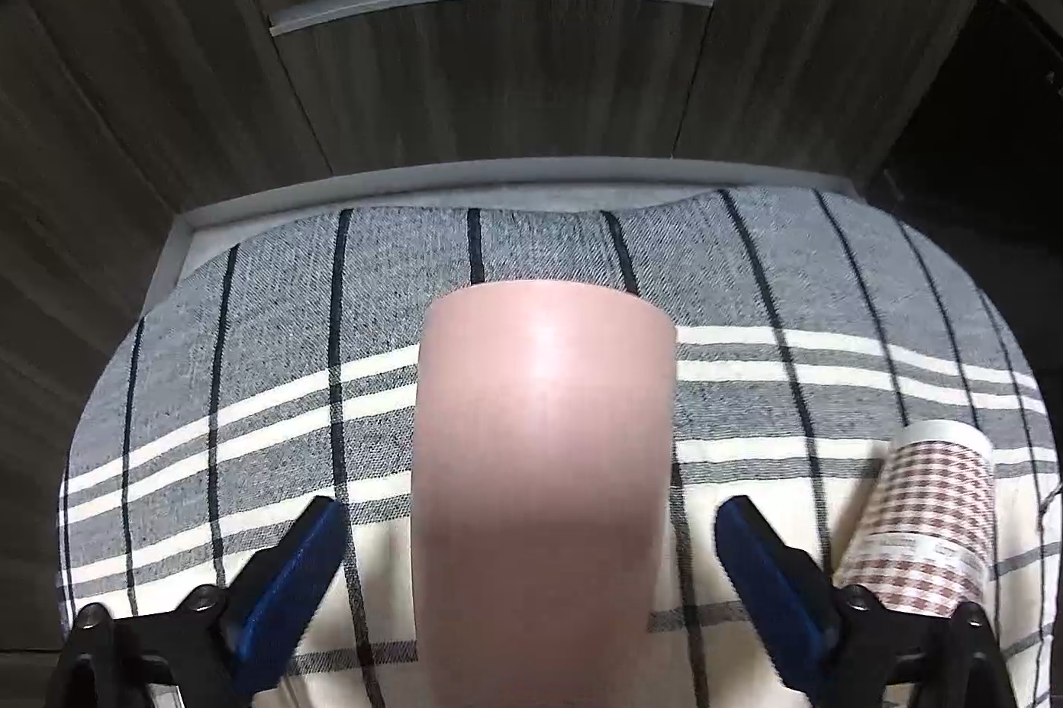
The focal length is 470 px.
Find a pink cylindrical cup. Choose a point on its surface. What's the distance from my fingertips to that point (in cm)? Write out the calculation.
Where the fingertips would meet: at (529, 492), depth ≈ 13.1 cm
Pink cylindrical cup: at (545, 387), depth ≈ 9.6 cm
Forward = object depth - fingertip depth = 9.6 - 13.1 = -3.5 cm
Right of the fingertips ≈ 0.4 cm
Down from the fingertips ≈ -3.1 cm
Straight-line distance = √(forward² + right² + down²) = √((-3.5)² + 0.4² + (-3.1)²) = 4.7 cm
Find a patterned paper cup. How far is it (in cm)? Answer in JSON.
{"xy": [898, 545], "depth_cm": 10.3}
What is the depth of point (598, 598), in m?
0.09
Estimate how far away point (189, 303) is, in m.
0.19
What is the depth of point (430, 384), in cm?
11.0
